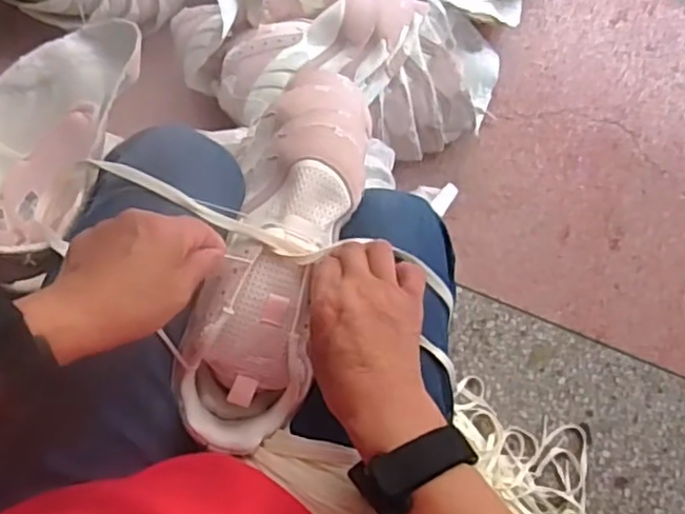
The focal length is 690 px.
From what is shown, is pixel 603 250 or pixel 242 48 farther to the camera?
pixel 603 250

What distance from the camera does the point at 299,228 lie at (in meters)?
0.482

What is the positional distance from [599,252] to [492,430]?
0.994 feet

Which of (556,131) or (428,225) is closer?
(428,225)

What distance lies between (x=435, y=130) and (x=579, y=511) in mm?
576

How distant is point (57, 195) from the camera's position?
553 millimetres

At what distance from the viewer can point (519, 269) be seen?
3.215ft

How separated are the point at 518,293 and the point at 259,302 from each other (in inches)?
23.47

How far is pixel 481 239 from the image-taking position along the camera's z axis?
3.207ft

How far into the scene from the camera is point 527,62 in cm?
102.2

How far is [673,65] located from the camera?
1.080 meters

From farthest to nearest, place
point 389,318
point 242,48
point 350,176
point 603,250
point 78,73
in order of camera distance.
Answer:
point 603,250 > point 242,48 > point 78,73 > point 350,176 > point 389,318

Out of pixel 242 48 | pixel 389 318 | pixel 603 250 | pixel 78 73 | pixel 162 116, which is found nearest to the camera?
pixel 389 318

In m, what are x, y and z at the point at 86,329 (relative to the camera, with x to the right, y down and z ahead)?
(-0.132, 0.037, 0.353)

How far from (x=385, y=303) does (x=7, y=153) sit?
368 millimetres

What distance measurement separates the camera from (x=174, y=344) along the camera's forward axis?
1.547 feet

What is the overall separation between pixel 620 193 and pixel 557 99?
0.165 meters

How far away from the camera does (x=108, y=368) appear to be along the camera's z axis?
43.7 cm

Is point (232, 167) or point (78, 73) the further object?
point (78, 73)

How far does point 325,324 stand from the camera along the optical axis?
0.421 m

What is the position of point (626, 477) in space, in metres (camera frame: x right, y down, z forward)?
(0.413, 0.320, 0.997)

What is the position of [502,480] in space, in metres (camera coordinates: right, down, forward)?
(0.221, 0.309, 0.945)

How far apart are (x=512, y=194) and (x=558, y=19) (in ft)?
0.912
